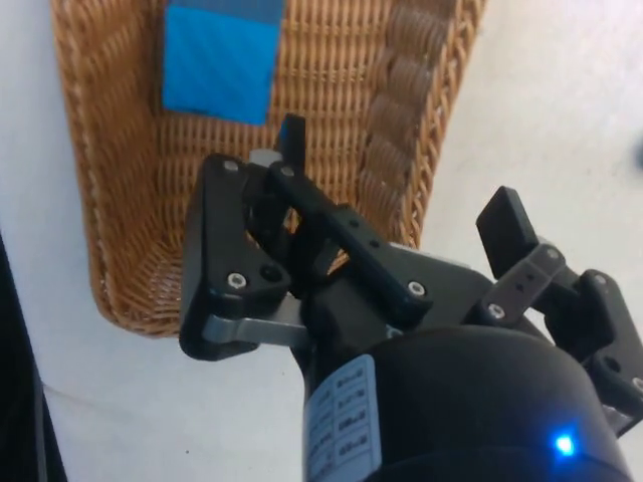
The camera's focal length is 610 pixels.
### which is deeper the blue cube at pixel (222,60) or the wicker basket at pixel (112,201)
the wicker basket

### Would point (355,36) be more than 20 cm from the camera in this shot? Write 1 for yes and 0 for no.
1

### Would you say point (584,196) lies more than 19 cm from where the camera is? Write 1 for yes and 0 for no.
1

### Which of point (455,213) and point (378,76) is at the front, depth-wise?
point (378,76)

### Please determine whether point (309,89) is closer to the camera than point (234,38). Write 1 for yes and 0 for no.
0

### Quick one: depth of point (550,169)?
39.8 cm

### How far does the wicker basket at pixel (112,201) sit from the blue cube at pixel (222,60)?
11.1 cm

